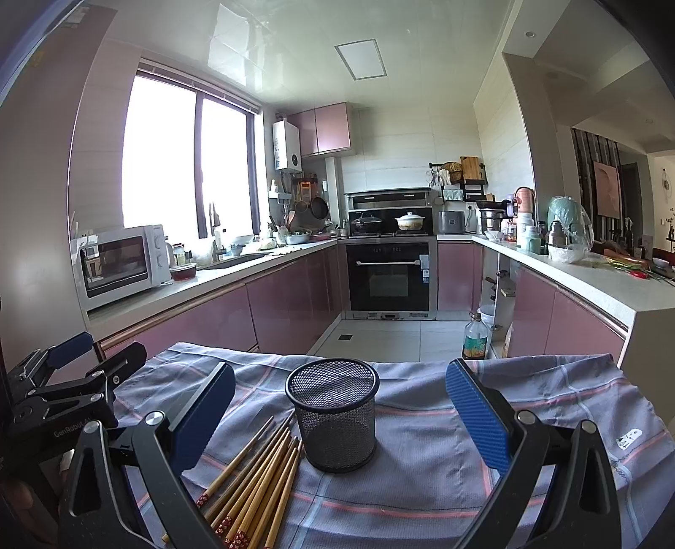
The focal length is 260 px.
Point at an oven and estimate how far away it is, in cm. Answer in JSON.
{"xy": [390, 271], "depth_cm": 227.6}
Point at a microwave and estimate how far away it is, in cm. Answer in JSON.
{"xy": [120, 264], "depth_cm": 67.0}
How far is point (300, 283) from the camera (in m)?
1.67
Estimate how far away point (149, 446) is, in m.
0.05
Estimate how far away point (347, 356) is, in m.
1.83
